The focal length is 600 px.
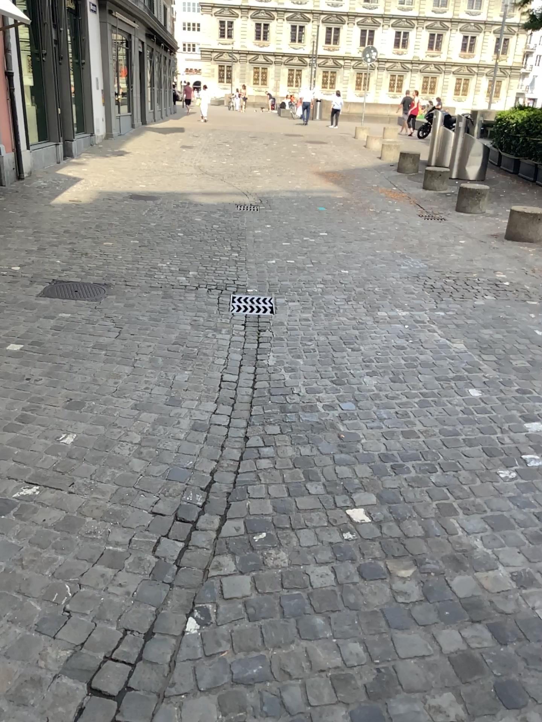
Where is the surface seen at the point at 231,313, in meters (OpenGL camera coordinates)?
(-0.30, 0.32, -4.74)

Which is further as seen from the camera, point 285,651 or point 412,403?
point 412,403

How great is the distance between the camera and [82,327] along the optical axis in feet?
13.8

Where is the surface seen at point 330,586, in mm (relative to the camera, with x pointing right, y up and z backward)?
(210, -813, -2086)

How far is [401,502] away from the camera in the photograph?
2539 millimetres

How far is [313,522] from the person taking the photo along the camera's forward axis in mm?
2418

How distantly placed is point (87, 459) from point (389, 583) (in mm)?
1432

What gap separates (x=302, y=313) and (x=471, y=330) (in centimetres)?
130

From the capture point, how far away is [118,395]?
3.32 m

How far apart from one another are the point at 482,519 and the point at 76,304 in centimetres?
341

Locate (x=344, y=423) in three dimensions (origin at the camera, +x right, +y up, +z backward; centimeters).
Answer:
(40, -37, -319)

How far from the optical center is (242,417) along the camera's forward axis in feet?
10.6

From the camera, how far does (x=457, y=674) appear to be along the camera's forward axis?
5.81 feet

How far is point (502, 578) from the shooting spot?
2131 millimetres

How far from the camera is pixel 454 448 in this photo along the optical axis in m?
2.94

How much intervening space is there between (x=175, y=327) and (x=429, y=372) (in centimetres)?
182

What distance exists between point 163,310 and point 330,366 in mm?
1526

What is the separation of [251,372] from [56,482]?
1.50m

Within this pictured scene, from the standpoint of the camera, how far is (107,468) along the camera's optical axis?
2.68 m
